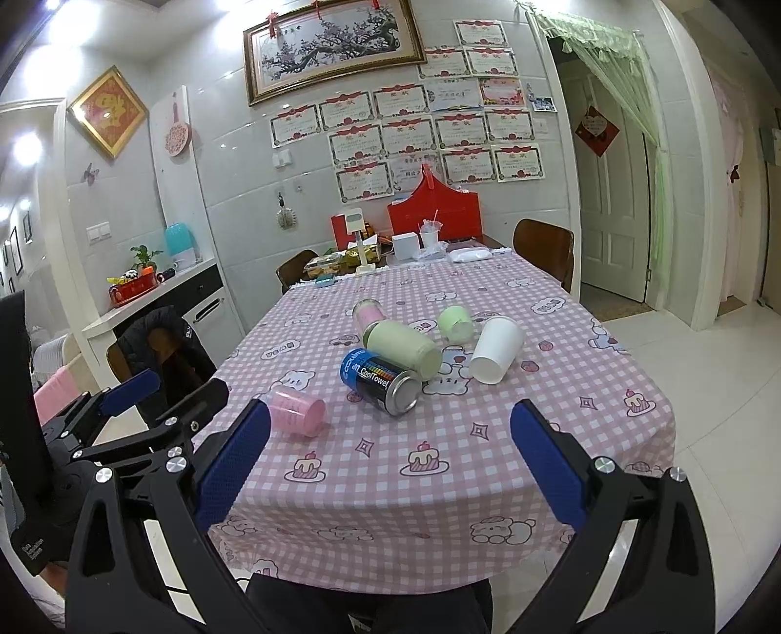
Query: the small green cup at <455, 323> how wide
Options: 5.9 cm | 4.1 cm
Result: 5.9 cm
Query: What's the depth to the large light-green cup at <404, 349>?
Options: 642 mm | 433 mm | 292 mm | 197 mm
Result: 433 mm
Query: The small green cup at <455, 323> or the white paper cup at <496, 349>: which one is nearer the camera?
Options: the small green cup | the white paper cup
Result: the white paper cup
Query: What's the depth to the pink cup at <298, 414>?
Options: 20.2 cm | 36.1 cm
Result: 36.1 cm
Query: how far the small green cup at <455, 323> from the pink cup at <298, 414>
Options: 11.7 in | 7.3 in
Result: 11.7 in
